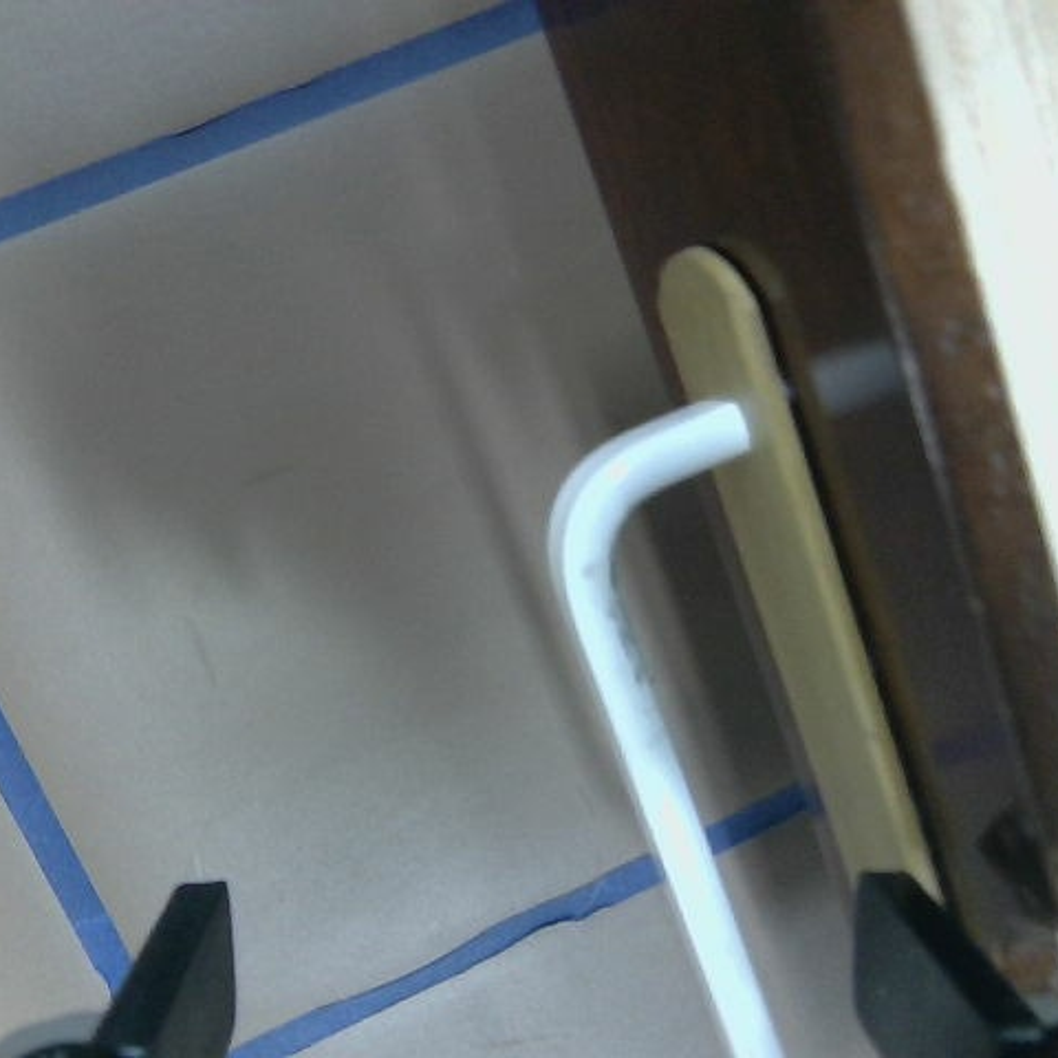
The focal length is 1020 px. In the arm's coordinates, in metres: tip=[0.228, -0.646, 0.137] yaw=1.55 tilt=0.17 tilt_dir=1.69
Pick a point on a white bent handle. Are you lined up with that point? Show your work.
White bent handle: at (627, 642)
Where the gripper would land: (426, 692)
Gap right in the image ~ 0.008 m
Gap up in the image ~ 0.044 m
Image right, in the arm's axes = (cos(yaw), sin(yaw)) = (cos(1.55), sin(1.55)) = (0.021, 1.000)
Image up, in the arm's axes = (-sin(yaw), cos(yaw)) = (-1.000, 0.021)
Move = gap right * image right + gap up * image up = 0.008 * (0.021, 1.000) + 0.044 * (-1.000, 0.021) = (-0.044, 0.009) m
Goal = tip + move = (0.228, -0.646) + (-0.044, 0.009) = (0.184, -0.637) m
Distance to move = sqrt((-0.044)**2 + 0.009**2) = 0.045 m
Lined up (within 0.02 m)? 0.045 >= 0.02, so no
